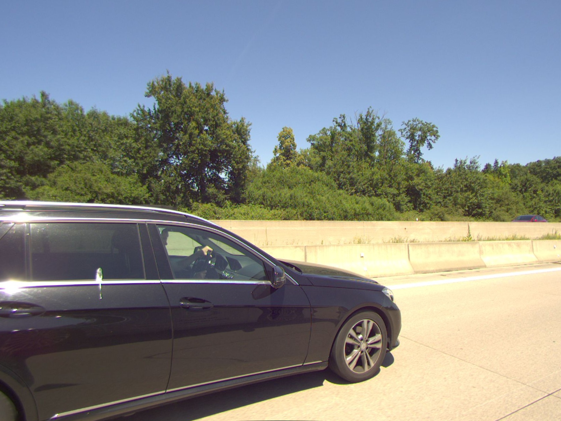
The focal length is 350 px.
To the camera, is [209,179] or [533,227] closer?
[533,227]

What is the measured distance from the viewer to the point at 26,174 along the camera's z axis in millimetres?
42094

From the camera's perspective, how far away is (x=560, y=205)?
66.9 m

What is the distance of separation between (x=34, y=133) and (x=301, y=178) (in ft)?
109

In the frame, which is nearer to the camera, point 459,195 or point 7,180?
point 7,180

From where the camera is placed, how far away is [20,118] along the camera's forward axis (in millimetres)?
40604

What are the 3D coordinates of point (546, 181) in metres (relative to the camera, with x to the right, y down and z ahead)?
(52.80, -5.53, 68.42)

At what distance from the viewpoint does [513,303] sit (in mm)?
5996

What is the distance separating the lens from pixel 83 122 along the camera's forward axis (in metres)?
46.8

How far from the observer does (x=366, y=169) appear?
48.7m

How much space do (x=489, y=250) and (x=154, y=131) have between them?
126 feet

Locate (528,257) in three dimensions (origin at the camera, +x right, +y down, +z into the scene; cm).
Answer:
(927, 168, 1286)

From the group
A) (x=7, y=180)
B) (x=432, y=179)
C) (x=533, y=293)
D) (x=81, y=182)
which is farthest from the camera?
(x=432, y=179)

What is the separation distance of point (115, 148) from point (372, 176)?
113 ft

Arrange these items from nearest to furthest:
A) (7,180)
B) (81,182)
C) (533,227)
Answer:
1. (533,227)
2. (81,182)
3. (7,180)

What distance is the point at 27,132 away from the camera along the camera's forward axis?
42.2 meters

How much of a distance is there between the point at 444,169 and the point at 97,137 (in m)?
52.6

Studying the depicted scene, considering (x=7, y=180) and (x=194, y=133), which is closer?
(x=194, y=133)

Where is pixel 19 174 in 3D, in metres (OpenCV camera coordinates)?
(-31.80, -4.20, 42.28)

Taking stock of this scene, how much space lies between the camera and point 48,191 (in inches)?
1221

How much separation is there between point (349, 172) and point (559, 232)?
97.0 ft

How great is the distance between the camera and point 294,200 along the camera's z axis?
121 ft

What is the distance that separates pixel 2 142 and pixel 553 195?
3569 inches
